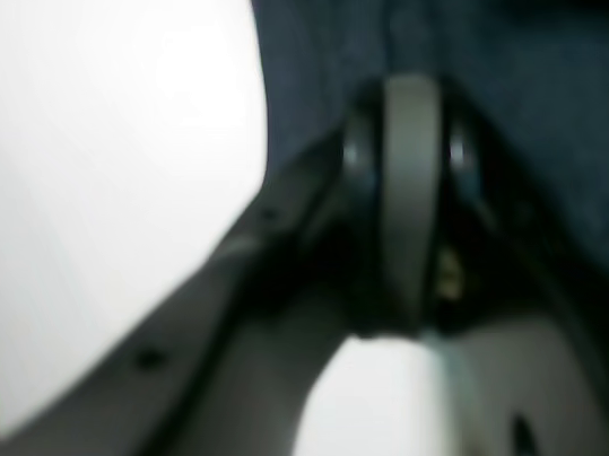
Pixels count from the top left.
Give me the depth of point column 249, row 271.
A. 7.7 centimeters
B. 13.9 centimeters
A.
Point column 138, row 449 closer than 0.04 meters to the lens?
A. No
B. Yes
A.
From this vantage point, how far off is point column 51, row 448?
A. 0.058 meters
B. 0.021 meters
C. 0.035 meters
A.
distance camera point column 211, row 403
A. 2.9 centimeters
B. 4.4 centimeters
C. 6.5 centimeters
C.
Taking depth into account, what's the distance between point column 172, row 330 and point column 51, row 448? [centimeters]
1.6 centimeters
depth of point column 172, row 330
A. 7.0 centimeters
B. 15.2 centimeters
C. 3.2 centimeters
A.
